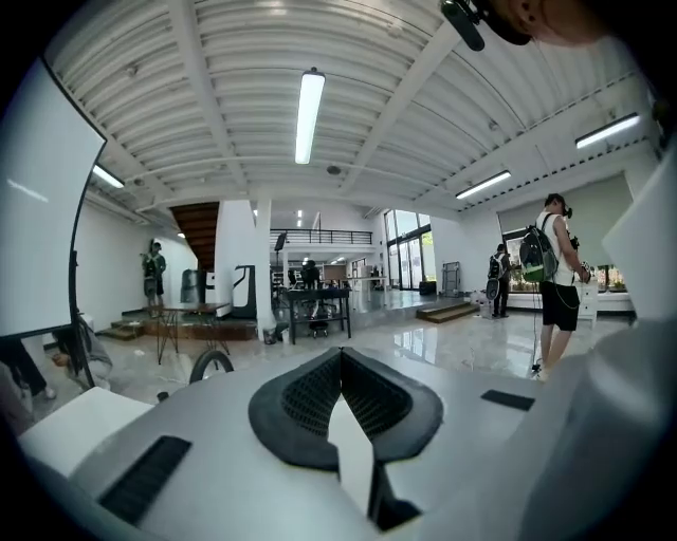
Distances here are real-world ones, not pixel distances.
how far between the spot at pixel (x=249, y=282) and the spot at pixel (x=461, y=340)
12.6 feet
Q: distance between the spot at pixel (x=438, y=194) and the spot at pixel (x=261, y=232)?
13.2 feet
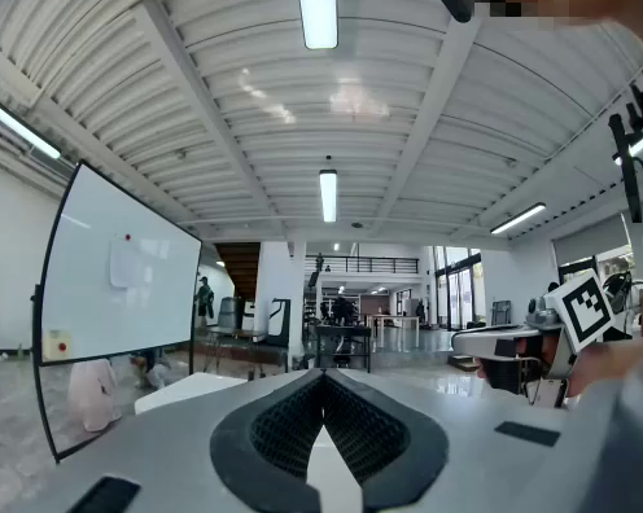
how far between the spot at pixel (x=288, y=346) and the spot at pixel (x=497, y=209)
15.8 feet
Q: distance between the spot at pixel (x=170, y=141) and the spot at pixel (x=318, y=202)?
7.5 feet
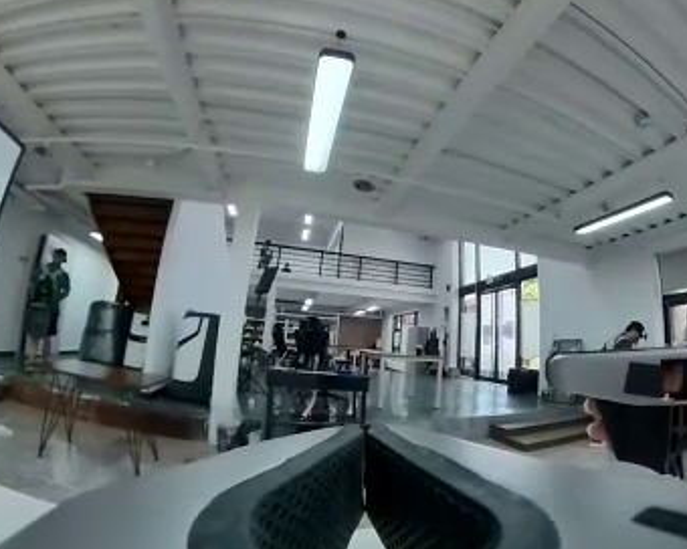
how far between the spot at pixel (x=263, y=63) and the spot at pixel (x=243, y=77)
0.7 feet
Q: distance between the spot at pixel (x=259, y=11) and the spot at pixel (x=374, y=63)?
2.5 feet
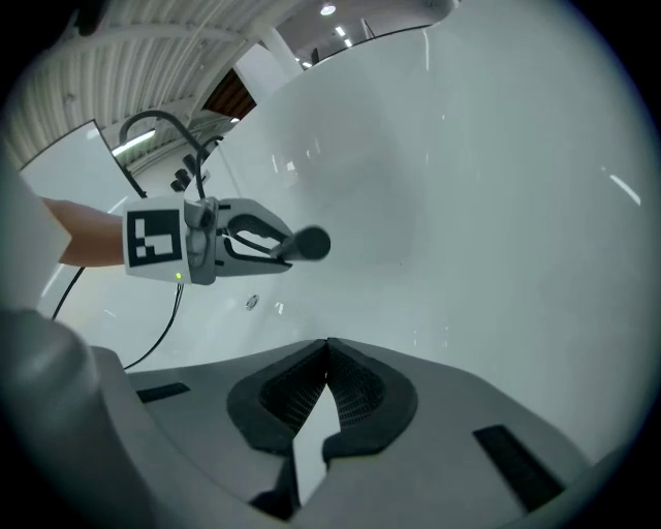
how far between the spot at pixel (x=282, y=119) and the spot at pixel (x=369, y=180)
0.8 feet
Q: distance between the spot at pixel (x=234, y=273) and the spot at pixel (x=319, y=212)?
0.9 feet
